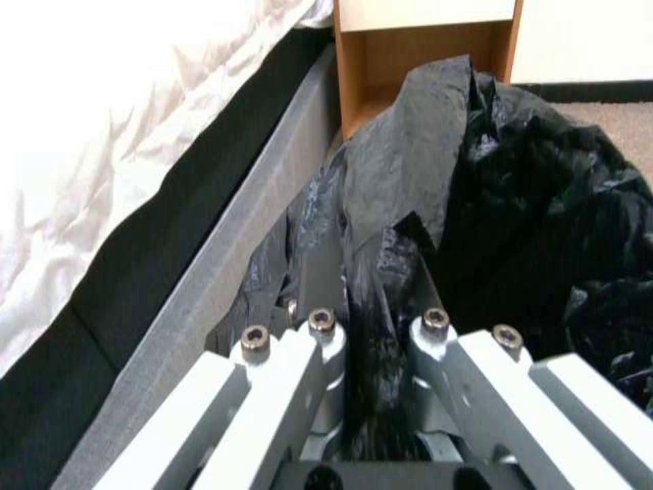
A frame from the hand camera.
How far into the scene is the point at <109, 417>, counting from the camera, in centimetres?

34.7

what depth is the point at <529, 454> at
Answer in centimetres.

6.1

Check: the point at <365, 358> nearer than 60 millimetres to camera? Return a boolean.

False

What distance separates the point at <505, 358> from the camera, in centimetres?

7.7

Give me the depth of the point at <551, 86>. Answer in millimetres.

984

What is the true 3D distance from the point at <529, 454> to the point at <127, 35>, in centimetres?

34.2

